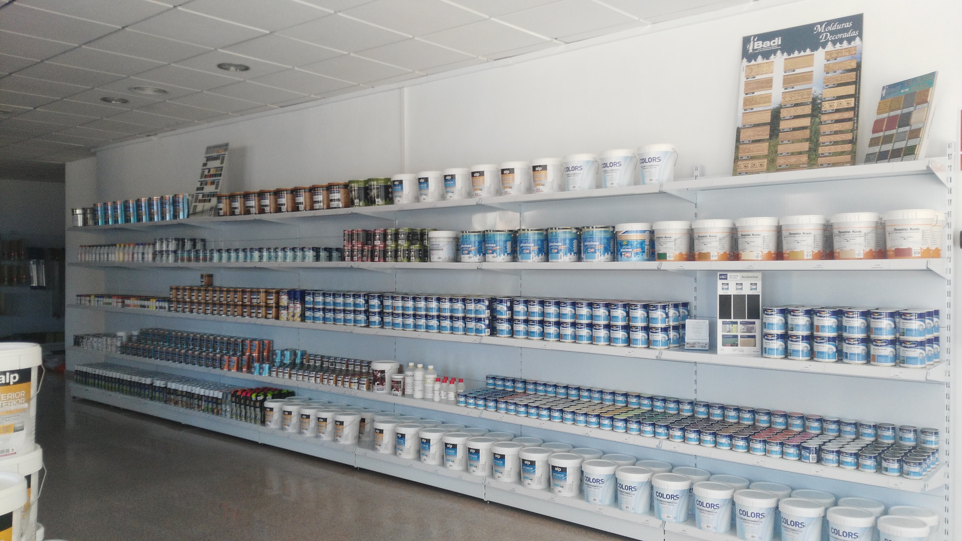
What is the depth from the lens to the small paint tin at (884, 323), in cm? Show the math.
Edges: (882, 308), (883, 338)
Actual size across the view: about 13.4 cm
Size in pixels = sqrt((883 - 882)^2 + (338 - 308)^2) = 30 px
Focal length: about 710 px
Distance from the camera = focal length * actual size / size in pixels = 710 * 13.4 / 30 = 317.1 cm
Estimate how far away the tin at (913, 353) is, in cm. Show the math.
Edges: (911, 339), (911, 368)
Actual size across the view: about 12.3 cm
Size in pixels = 368 - 339 = 29 px
Distance from the camera = focal length * actual size / size in pixels = 710 * 12.3 / 29 = 301.1 cm
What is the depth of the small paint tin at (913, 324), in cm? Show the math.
Edges: (911, 309), (911, 339)
Actual size across the view: about 13.1 cm
Size in pixels = 339 - 309 = 30 px
Distance from the camera = focal length * actual size / size in pixels = 710 * 13.1 / 30 = 310.0 cm
